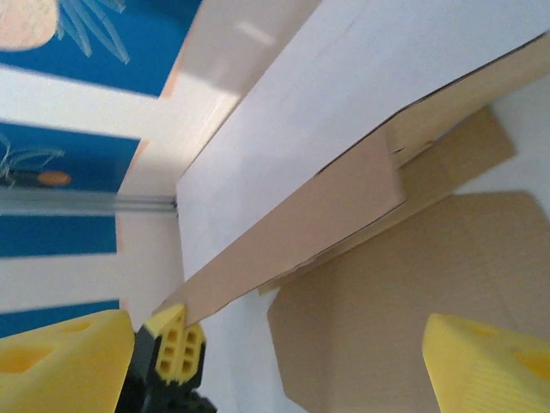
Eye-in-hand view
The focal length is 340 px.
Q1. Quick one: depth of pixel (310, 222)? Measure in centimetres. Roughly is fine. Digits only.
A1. 17

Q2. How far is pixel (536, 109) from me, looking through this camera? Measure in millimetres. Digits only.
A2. 230

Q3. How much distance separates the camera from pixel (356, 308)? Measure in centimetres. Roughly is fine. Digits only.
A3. 36

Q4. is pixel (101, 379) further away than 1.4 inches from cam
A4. yes

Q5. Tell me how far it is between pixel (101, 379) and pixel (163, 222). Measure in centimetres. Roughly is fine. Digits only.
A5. 86

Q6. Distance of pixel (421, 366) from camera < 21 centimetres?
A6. no

